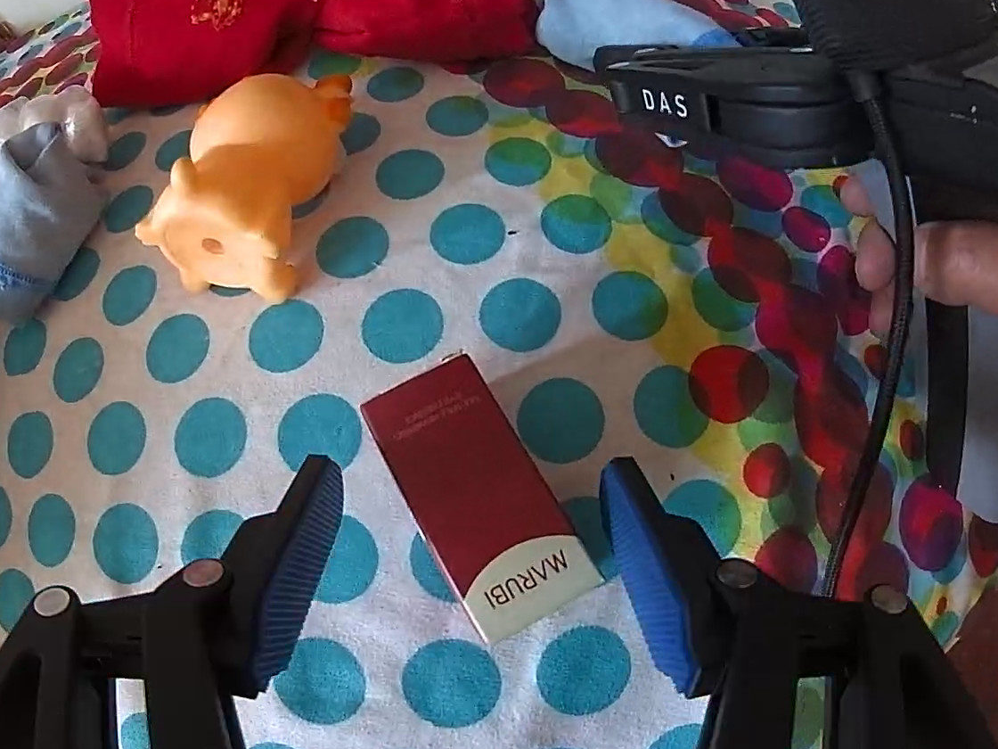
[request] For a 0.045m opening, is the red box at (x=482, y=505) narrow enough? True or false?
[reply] true
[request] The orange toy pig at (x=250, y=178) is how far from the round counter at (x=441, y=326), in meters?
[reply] 0.070
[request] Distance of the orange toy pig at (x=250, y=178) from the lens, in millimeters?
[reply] 139
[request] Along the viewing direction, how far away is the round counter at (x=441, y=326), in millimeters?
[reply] 161
